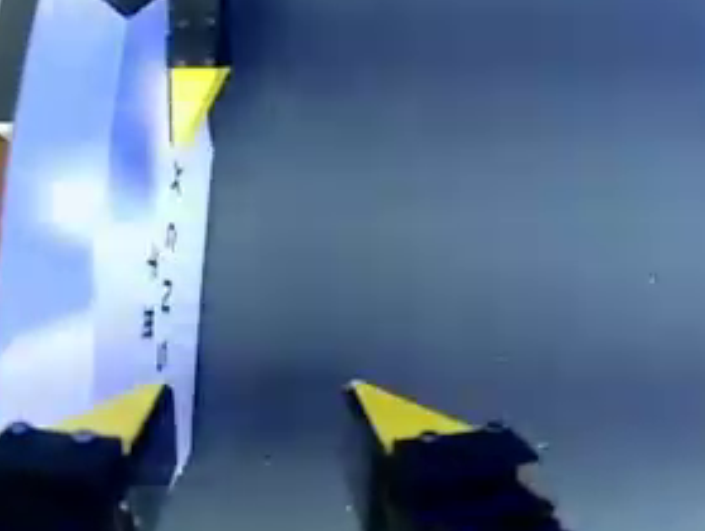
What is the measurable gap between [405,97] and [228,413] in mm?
243

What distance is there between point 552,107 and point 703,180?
176mm

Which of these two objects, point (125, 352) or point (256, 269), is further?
point (256, 269)

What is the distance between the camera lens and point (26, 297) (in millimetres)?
144

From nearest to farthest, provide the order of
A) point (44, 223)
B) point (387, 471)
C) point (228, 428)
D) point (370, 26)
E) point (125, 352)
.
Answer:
point (387, 471) < point (44, 223) < point (125, 352) < point (228, 428) < point (370, 26)

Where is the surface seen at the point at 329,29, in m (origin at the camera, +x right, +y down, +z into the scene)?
(-0.012, -0.168, 0.352)

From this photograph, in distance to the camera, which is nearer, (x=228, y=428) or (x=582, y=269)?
(x=228, y=428)

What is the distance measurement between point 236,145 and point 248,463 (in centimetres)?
21.0

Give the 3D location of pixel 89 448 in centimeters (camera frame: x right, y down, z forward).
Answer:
(-4.4, 3.4, 8.1)

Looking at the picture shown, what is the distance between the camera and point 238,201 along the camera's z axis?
13.13 inches

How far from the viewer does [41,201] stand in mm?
143

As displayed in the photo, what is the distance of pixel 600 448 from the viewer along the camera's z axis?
367 mm

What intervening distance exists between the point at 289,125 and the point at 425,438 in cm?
28.2

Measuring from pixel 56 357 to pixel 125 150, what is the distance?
2.90 inches

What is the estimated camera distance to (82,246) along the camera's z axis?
148 millimetres

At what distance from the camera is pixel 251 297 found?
33.1 cm

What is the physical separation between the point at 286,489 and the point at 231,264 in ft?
0.506

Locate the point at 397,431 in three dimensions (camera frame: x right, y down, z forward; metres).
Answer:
(0.010, 0.032, 0.099)

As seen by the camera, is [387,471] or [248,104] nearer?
[387,471]

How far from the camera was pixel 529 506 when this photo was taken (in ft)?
0.251

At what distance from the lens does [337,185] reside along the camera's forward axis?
34.5 cm

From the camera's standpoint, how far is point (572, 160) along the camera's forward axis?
14.83 inches

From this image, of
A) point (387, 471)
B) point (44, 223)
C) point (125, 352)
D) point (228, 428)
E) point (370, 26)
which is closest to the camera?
point (387, 471)
